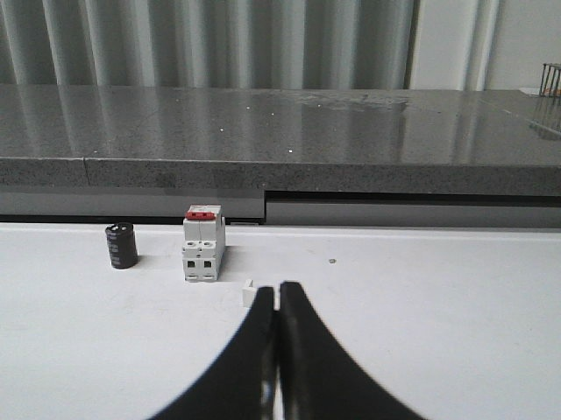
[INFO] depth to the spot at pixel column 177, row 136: 66.3 centimeters
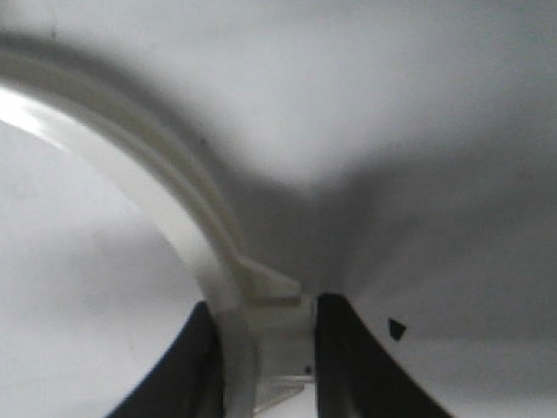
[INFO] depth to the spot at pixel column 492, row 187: 12.6 centimeters
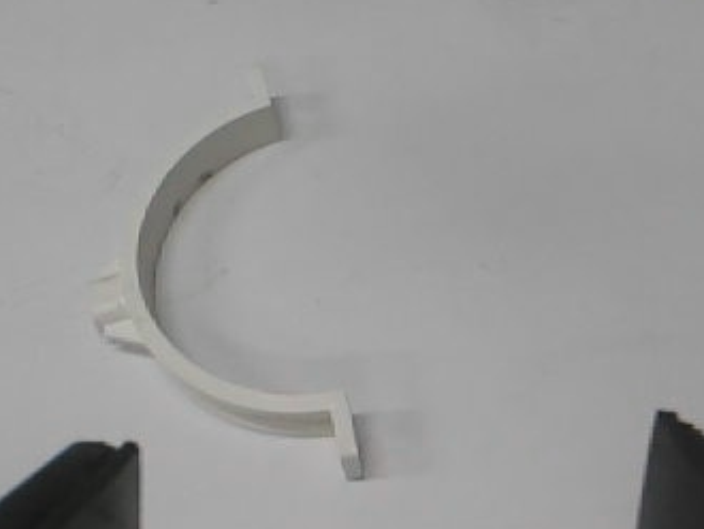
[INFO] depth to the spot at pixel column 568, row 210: 35.5 centimeters
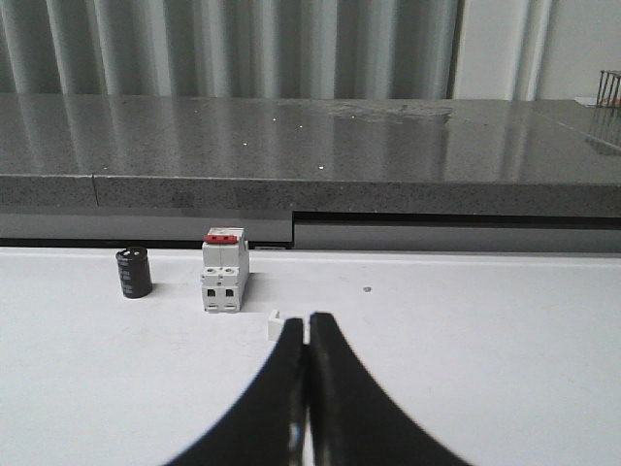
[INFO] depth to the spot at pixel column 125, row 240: 60.7 centimeters
